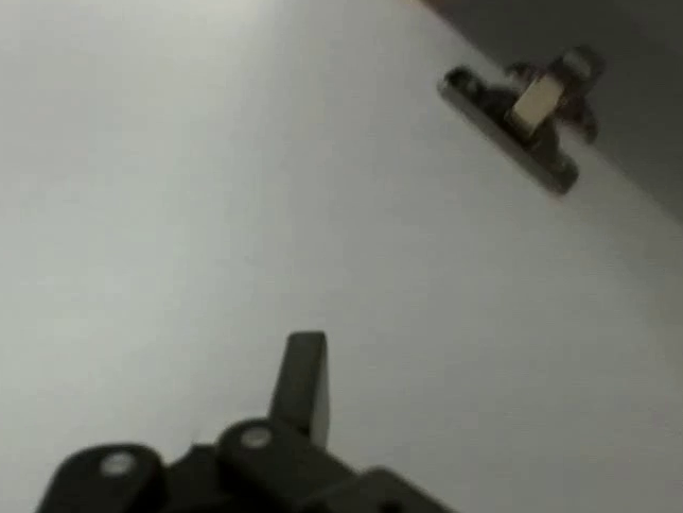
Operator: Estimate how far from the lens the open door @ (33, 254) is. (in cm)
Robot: 17.6 centimetres.
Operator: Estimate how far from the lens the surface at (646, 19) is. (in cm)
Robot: 52.1 centimetres.
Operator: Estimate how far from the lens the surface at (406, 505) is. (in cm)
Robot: 9.1 centimetres.
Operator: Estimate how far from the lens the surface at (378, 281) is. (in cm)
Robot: 21.4 centimetres.
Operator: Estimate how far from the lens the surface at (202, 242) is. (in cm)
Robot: 19.8 centimetres.
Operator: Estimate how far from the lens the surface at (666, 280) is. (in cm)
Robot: 29.2 centimetres.
